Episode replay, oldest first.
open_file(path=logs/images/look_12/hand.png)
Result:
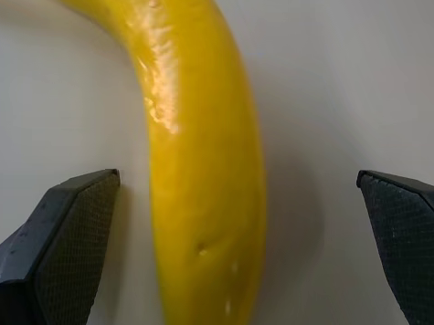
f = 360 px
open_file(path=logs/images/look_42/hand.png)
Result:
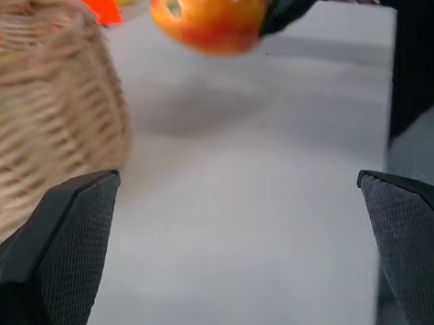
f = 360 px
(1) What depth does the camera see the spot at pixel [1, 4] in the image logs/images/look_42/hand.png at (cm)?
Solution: 29.3 centimetres.
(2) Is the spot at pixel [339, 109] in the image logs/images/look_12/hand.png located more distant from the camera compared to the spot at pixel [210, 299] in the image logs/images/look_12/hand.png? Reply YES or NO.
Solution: YES.
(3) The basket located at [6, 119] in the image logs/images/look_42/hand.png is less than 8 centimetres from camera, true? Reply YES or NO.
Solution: NO.
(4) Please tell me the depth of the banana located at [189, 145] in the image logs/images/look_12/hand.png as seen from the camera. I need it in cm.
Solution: 7.7 centimetres.
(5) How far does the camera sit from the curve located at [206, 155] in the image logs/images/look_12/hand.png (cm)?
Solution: 7.6 centimetres.
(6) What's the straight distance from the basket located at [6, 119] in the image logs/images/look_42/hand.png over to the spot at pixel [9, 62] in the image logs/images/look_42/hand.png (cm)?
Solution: 2.9 centimetres.
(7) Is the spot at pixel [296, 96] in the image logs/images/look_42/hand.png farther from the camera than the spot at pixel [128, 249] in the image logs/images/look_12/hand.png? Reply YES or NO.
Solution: YES.
